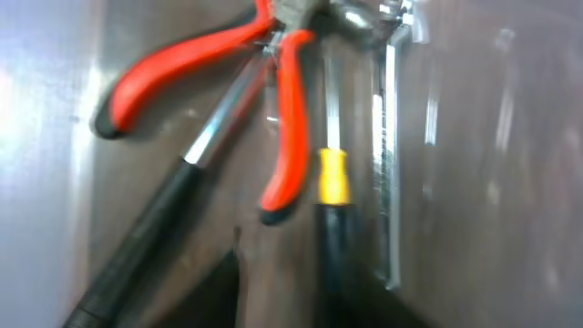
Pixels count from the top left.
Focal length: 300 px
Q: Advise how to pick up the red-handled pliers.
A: Grip one of the red handles firmly and lift slowly so the pliers don't swing open or catch on the nearby tools.
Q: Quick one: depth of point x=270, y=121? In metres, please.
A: 0.137 metres
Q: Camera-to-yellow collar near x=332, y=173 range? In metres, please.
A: 0.140 metres
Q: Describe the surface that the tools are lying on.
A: They lie on a smooth, shiny, greyish-brown surface that reflects the light.
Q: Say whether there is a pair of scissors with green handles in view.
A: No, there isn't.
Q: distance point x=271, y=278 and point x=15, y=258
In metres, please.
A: 0.101 metres
